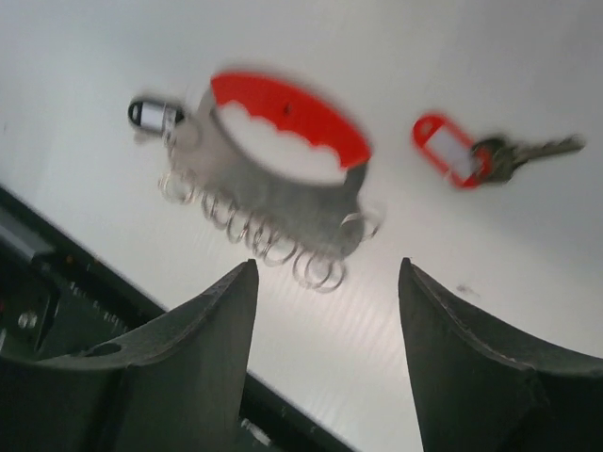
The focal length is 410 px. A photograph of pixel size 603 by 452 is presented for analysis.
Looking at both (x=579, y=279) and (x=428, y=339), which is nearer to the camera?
(x=428, y=339)

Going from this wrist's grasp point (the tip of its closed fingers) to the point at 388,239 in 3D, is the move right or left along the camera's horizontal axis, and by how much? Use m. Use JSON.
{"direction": "right", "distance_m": 0.042}

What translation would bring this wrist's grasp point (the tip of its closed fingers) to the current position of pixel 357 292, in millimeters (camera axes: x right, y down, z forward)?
(25, 24, 100)

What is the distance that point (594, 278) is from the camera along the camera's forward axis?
193 millimetres

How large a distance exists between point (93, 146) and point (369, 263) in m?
0.238

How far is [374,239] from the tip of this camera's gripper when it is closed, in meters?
0.098

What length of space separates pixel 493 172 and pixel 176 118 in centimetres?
21.2

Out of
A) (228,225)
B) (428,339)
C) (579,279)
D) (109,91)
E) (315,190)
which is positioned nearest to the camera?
(428,339)

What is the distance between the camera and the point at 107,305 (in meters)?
0.344

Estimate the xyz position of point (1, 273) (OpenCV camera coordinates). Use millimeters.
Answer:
(-266, 42, 379)

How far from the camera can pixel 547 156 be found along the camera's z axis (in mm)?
196

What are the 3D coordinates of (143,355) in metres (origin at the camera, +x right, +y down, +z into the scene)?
(-0.027, 0.022, 0.071)

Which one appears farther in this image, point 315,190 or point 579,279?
point 315,190

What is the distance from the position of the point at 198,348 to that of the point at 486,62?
0.201 m

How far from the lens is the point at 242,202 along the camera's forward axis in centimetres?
27.7

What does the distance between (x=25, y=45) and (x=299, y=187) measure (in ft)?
0.902

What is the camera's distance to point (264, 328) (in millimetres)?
281

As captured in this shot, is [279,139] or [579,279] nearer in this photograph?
[579,279]

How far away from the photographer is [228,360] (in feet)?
0.352

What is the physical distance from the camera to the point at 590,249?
0.631 feet

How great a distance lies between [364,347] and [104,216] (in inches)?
9.00

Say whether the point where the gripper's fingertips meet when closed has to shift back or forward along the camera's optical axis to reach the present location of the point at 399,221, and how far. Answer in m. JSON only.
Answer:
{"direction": "forward", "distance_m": 0.084}

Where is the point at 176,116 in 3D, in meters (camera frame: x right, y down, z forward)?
(-0.087, -0.077, 0.292)

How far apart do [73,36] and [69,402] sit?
1.177 feet

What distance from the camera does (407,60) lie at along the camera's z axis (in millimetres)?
221

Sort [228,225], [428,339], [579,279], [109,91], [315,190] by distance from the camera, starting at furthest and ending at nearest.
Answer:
[109,91] → [228,225] → [315,190] → [579,279] → [428,339]

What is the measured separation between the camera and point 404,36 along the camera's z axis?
0.724 ft
